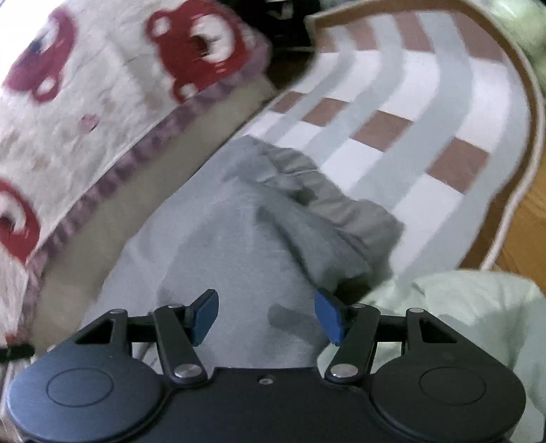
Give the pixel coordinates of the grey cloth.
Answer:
(233,255)

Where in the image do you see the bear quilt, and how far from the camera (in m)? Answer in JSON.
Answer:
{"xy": [91, 95], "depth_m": 0.382}

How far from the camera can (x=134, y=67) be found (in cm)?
39.2

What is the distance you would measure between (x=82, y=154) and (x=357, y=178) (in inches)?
20.61

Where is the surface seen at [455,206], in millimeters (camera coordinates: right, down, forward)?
(183, -17, 217)

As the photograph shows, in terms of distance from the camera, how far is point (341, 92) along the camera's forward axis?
16.57 inches

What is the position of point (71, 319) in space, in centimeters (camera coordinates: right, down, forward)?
(-64.5, 30.5, 61.1)

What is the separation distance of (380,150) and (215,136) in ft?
1.233

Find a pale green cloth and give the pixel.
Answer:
(474, 308)

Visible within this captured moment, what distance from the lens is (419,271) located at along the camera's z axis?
21.1 centimetres

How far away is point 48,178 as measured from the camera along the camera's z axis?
1.357ft

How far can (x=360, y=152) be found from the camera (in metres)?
0.327

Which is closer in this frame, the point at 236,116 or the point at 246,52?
the point at 246,52

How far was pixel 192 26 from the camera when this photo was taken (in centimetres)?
38.6

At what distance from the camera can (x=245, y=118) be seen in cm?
56.3

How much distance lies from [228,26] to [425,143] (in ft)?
1.335

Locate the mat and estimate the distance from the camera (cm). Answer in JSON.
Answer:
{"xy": [428, 106], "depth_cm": 29.0}

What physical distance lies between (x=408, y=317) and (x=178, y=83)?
20.98 inches

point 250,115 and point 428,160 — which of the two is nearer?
point 428,160

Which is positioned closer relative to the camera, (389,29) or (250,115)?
(389,29)

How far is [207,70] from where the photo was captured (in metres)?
0.449
